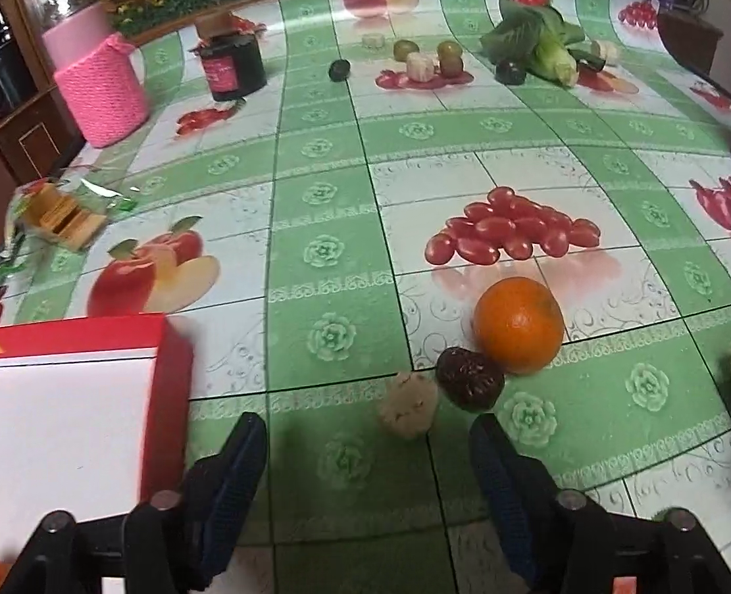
I'm checking: the orange located at (518, 323) further than 7 centimeters from the camera? Write 1 for yes and 0 for no. 1
What depth does the camera see the dark red wrinkled fruit located at (469, 379) at? Report lengths in centimeters. 13.1 centimeters
Give me the range from the camera to the red box located at (173, 396). Report lengths in centimeters. 13.7 centimeters
